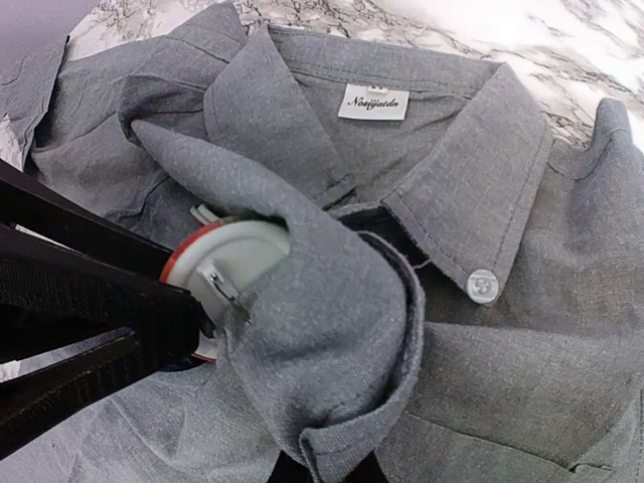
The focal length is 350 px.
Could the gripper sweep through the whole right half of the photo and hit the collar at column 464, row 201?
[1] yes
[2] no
[1]

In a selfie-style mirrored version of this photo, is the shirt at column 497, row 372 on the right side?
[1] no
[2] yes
[1]

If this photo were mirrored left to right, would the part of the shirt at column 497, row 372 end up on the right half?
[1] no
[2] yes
[1]

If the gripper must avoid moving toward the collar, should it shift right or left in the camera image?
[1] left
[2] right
[1]

